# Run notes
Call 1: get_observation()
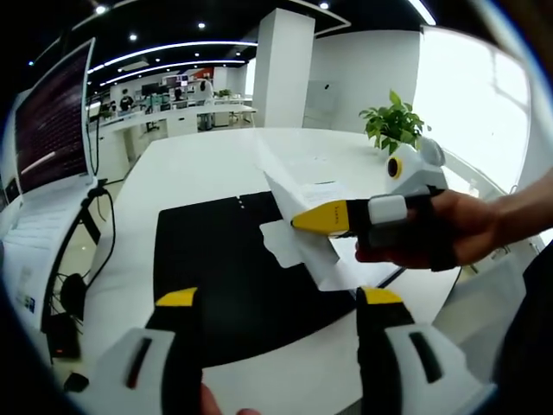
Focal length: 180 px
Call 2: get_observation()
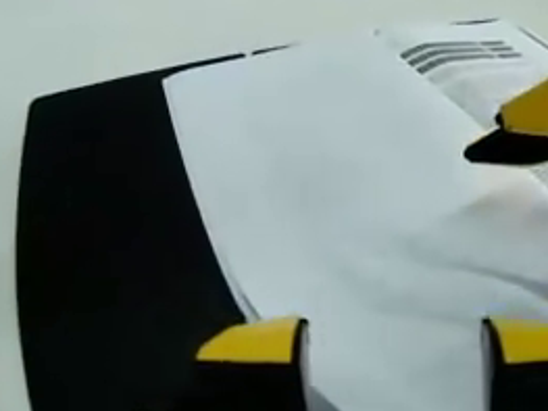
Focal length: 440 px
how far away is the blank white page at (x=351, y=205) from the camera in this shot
Around 23.3 cm.
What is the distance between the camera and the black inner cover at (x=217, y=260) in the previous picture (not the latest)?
Its depth is about 26.6 cm.
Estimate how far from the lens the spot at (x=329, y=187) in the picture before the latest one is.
It's roughly 47.9 cm from the lens.
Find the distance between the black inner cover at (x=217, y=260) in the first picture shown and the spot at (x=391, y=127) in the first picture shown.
My estimate is 92.8 cm.
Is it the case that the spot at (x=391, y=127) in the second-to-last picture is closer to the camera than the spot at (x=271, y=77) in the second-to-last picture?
Yes
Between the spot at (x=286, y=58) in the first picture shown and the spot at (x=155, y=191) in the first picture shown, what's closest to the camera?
Closer: the spot at (x=155, y=191) in the first picture shown
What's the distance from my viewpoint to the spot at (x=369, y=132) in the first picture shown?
I'd estimate 86.0 cm.
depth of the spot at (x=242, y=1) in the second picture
Somewhere near 42.9 cm.
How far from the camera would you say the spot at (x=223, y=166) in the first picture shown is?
Roughly 55.0 cm.
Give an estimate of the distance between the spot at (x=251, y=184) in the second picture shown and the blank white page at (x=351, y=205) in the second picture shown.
roughly 5.7 cm
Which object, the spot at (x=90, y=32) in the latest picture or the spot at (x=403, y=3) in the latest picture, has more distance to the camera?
The more distant is the spot at (x=403, y=3) in the latest picture.
